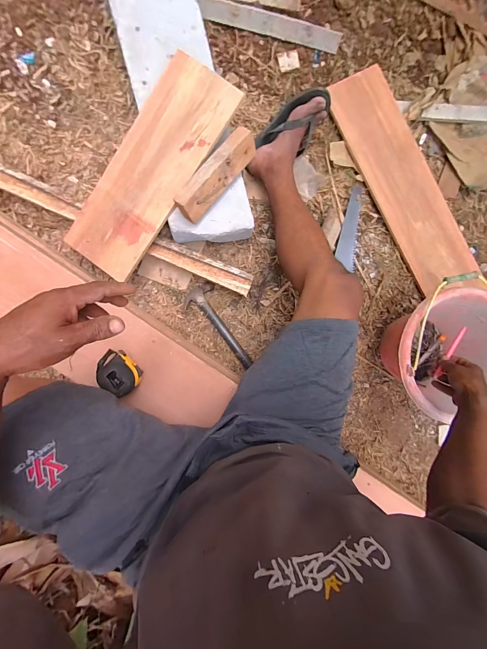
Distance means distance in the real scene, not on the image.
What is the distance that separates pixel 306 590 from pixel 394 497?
58.3 cm

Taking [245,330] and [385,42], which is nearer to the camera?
[245,330]

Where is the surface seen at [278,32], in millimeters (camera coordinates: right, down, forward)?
(103, -855, 836)

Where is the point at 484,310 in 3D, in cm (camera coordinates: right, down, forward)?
(57.2, -3.4, 65.7)

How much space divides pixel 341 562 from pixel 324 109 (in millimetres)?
896

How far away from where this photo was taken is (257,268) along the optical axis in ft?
2.595

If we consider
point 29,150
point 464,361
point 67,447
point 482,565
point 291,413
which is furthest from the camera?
point 29,150

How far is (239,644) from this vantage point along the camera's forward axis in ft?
0.579

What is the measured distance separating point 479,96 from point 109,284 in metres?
1.330

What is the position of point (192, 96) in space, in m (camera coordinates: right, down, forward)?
(-0.114, -0.513, 0.643)

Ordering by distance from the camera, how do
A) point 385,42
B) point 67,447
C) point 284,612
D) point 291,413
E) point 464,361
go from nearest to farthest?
point 284,612
point 67,447
point 291,413
point 464,361
point 385,42

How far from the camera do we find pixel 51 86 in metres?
0.765

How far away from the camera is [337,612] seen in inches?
7.38

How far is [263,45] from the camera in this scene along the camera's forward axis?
84.3cm

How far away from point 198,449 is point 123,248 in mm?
498

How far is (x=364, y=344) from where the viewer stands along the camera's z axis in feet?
2.649

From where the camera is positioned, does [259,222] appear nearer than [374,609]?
No

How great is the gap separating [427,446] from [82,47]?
1.475 m

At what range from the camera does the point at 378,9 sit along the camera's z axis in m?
0.888

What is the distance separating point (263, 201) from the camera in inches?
31.58

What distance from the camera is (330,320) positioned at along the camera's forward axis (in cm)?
52.1

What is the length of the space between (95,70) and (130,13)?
0.167 meters

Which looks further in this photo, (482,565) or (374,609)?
(482,565)
